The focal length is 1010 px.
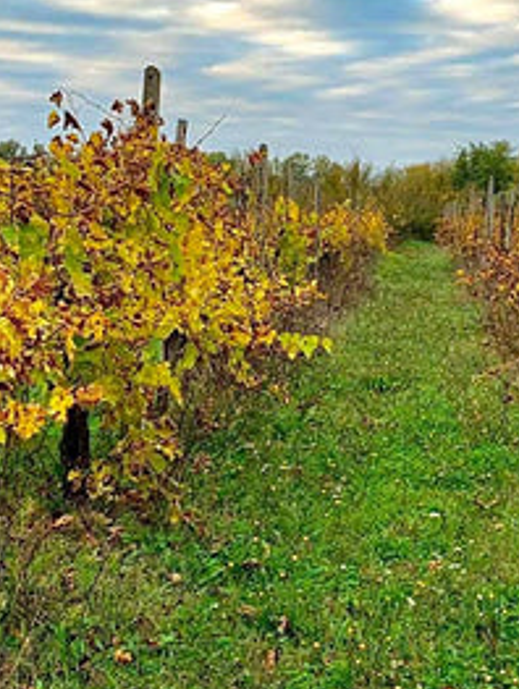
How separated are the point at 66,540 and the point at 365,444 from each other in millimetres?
3096

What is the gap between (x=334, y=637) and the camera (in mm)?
4677

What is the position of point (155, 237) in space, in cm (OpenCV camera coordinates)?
(-58, -62, 590)

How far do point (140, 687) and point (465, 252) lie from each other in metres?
23.8

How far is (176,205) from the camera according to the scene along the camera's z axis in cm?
613

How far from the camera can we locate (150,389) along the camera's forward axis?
627cm

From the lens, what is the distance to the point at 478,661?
4429 millimetres

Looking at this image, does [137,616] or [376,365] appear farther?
[376,365]

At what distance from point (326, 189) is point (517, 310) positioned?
1559 centimetres

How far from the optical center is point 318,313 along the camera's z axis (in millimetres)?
14486

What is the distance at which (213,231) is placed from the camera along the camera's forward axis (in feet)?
22.7

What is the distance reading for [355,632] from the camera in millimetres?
4695

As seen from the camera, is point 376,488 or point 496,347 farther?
point 496,347

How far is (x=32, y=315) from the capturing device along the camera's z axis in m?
3.99

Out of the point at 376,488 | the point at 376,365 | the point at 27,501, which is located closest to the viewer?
the point at 27,501

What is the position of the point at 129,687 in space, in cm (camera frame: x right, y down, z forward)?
(-50, 135, 413)

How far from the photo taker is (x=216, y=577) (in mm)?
5300

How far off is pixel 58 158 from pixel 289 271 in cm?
790

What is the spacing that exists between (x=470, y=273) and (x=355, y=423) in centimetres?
1327

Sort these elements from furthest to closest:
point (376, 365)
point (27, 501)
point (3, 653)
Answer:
1. point (376, 365)
2. point (27, 501)
3. point (3, 653)

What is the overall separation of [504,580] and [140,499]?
84.6 inches

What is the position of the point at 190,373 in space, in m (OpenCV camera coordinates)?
(-0.58, 0.25, 8.95)

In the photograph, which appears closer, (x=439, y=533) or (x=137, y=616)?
(x=137, y=616)
